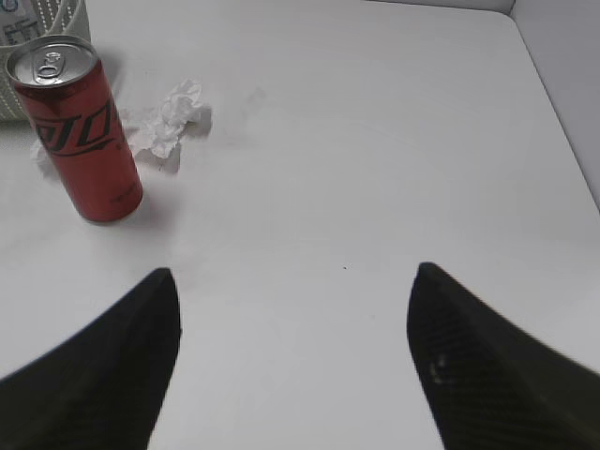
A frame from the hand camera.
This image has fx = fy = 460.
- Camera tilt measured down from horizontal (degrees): 53°
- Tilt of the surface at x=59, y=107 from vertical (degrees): 1°
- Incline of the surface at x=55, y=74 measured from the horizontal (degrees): 4°
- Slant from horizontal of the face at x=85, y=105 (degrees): 90°
